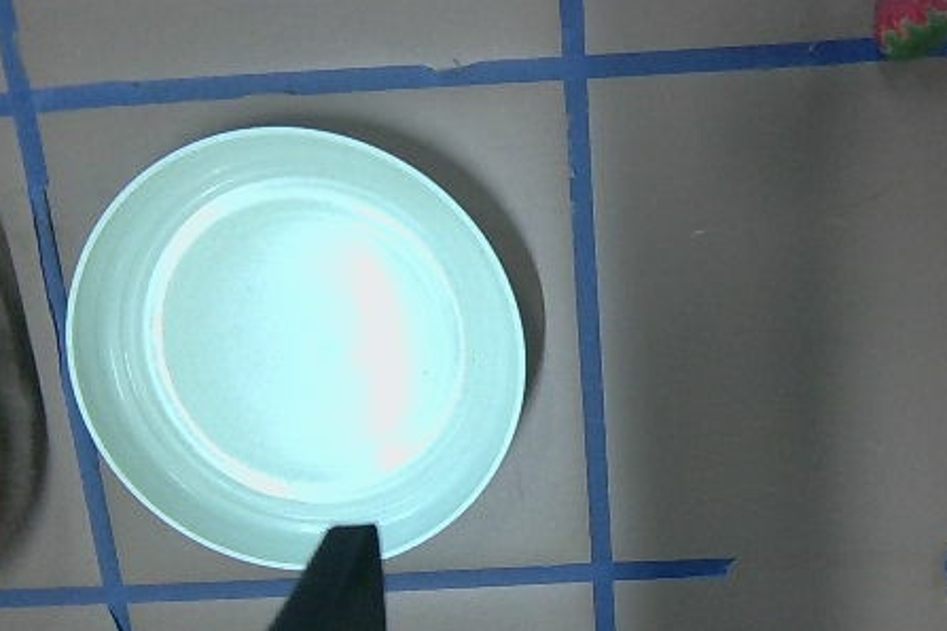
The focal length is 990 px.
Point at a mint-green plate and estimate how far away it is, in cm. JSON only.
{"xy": [295, 331], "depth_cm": 44.4}
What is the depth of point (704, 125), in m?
0.42
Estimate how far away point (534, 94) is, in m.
0.42
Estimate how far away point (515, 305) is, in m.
0.42
